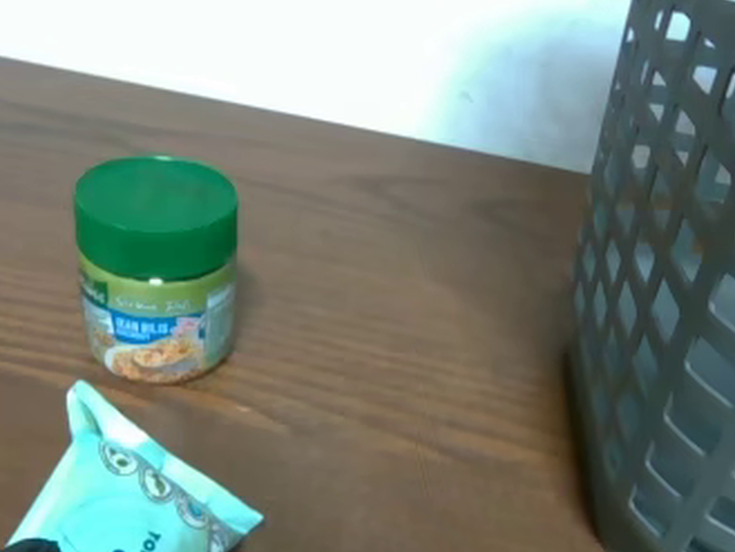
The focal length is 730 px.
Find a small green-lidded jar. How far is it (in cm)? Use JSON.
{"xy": [155, 202], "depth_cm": 29.7}
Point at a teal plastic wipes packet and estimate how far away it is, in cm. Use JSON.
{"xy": [144, 524], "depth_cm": 22.4}
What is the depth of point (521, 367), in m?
0.395
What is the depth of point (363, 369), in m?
0.369
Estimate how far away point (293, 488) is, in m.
0.303
